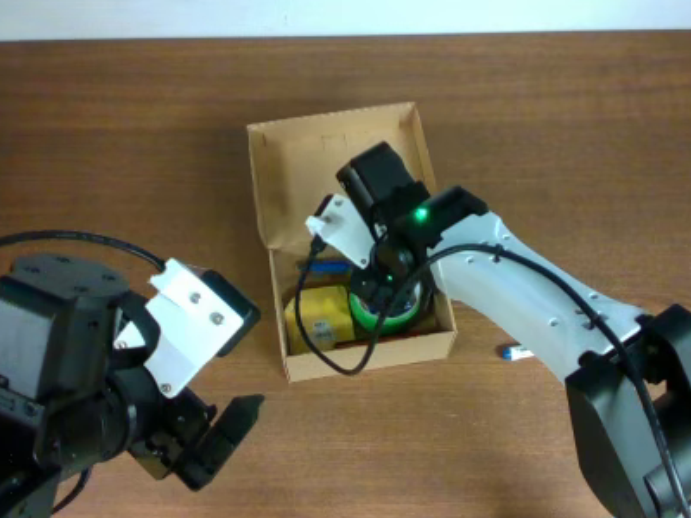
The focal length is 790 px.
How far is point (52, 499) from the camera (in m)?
0.387
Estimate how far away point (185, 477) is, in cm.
52.4
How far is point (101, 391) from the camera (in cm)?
45.7
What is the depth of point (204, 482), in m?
0.519
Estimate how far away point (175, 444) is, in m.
0.498
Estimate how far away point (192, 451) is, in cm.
52.3
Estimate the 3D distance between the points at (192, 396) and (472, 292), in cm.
22.7
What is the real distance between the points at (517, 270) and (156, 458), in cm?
27.7
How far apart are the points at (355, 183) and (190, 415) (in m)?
0.300
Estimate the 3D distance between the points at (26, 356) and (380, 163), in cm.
39.3
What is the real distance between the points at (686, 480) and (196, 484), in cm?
31.2
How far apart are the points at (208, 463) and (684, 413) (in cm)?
30.9
